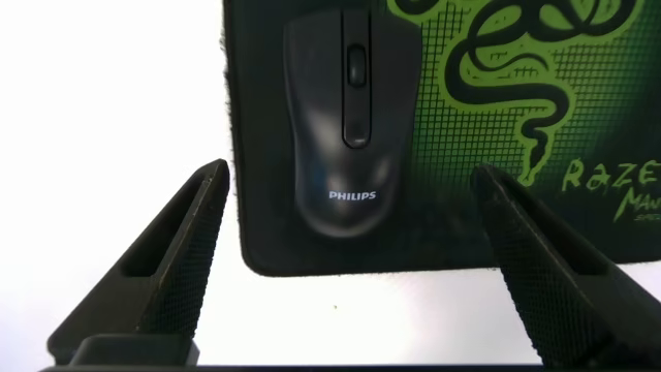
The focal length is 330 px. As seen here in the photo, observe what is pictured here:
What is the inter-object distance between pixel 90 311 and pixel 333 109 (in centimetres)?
10.4

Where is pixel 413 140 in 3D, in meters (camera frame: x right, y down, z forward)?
(0.047, -0.023, 0.174)

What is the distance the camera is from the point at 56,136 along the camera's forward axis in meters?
0.162

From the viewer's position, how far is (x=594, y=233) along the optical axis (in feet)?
0.665

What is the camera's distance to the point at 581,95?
172 mm

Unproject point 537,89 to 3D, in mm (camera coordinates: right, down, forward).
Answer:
(109, -49, 169)

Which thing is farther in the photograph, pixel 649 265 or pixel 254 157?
pixel 649 265

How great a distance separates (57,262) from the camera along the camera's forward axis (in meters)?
0.184

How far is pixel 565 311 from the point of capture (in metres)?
0.073

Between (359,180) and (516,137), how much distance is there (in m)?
0.097

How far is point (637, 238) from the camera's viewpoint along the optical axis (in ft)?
0.677

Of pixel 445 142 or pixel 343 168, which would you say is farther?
pixel 445 142

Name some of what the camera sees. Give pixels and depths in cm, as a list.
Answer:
- glossy black mouse (349, 130): 13.8 cm

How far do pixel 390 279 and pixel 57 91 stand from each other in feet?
0.659

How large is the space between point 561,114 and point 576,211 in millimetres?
62

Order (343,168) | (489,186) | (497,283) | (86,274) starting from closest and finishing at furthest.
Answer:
1. (489,186)
2. (343,168)
3. (86,274)
4. (497,283)

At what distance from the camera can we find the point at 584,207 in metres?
0.196

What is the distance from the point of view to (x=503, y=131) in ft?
0.578
